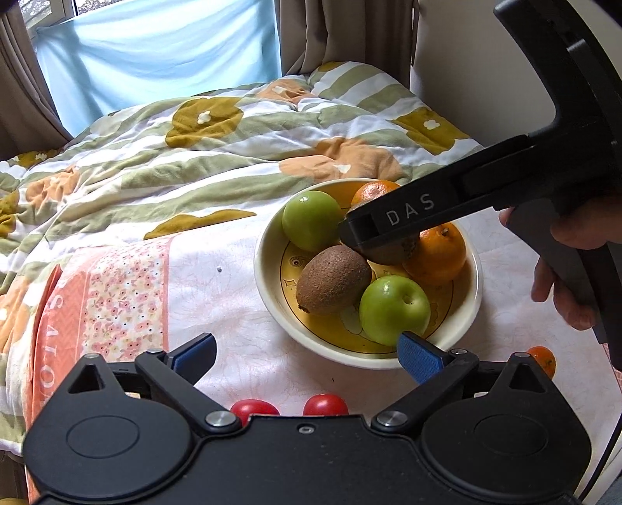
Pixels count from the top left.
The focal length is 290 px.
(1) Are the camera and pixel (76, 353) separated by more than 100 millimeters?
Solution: yes
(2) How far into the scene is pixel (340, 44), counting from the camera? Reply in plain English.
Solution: It's 881 millimeters away.
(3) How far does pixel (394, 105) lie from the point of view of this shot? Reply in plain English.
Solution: It's roughly 836 millimeters from the lens.
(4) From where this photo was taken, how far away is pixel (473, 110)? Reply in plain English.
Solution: Approximately 844 millimeters.
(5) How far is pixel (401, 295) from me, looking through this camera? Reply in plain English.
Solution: Somewhere near 190 millimeters.
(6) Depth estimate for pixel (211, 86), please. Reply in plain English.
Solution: Looks like 1131 millimeters.
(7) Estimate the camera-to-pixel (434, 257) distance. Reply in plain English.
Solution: Depth: 218 millimeters.
